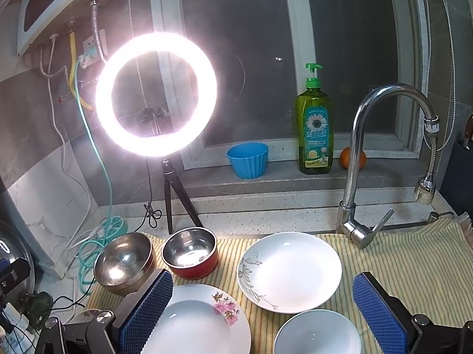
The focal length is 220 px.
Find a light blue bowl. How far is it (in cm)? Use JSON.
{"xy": [247, 162], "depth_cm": 53.1}
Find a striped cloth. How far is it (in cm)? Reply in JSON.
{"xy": [430, 267], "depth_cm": 32.7}
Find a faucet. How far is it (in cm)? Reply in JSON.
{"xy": [361, 235], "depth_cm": 38.5}
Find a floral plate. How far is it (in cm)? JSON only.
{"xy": [196, 350], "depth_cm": 27.4}
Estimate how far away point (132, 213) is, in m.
0.630
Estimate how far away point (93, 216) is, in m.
0.610
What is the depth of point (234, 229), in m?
0.547
